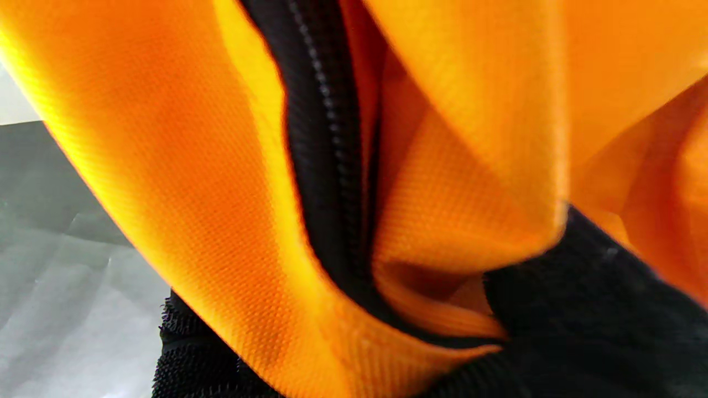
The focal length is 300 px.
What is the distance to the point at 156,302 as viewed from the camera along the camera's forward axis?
53.7 cm

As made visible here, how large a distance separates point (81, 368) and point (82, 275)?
0.524ft

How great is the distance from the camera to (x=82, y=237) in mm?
469

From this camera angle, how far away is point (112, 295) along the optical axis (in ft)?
1.629

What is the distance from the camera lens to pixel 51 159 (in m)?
0.454

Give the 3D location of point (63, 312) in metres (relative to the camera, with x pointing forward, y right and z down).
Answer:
(0.463, -0.441, 0.172)

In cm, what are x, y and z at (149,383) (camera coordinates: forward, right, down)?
(55.2, -36.6, 33.4)

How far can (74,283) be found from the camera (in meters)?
0.467

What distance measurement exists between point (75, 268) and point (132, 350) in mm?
175

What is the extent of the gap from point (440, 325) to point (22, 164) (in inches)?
24.67

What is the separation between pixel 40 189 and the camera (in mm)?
444

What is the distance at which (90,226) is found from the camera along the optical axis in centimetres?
47.5

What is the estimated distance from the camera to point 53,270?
45.1cm

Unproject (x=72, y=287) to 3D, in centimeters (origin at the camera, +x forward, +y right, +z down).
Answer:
(46.6, -42.9, 13.4)

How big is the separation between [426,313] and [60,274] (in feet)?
1.999

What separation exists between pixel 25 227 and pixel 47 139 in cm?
13.6

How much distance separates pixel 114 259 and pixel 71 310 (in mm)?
95

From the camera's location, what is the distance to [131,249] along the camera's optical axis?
506mm
